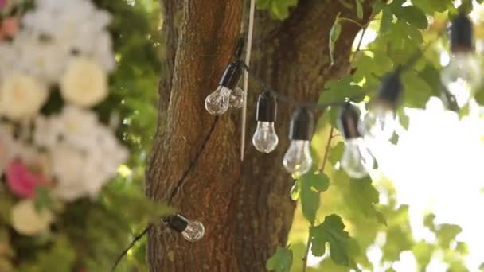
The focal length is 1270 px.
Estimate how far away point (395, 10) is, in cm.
210.7
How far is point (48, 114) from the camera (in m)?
1.413
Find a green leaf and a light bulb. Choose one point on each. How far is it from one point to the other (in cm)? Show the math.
Green leaf: at (334, 36), depth ≈ 215.0 cm
Light bulb: at (462, 62), depth ≈ 157.8 cm
Difference in the image plane ≈ 14.0 cm
Depth difference = 215.0 − 157.8 = 57.2 cm
Distance = √(difference in the image plane² + depth difference²) = √(14.0² + 57.2²) = 58.9 cm
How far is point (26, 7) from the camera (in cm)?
146.4
